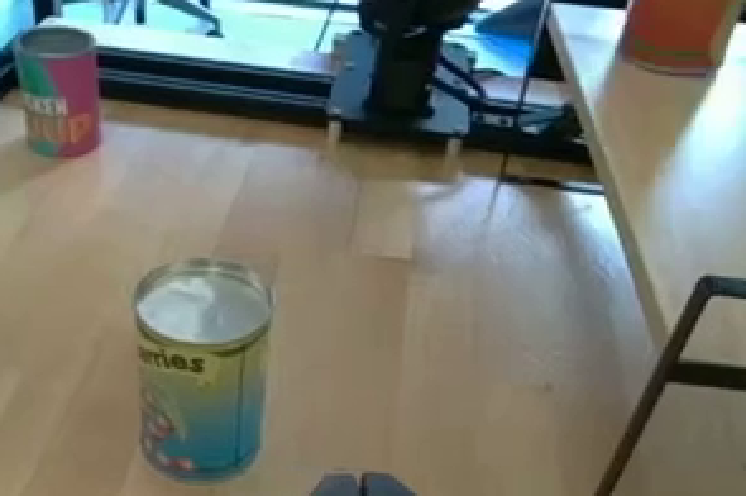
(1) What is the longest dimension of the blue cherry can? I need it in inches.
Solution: About 4.5 inches
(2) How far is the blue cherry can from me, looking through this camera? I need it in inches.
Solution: About 15.6 inches
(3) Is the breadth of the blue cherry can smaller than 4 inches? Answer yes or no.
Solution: Yes
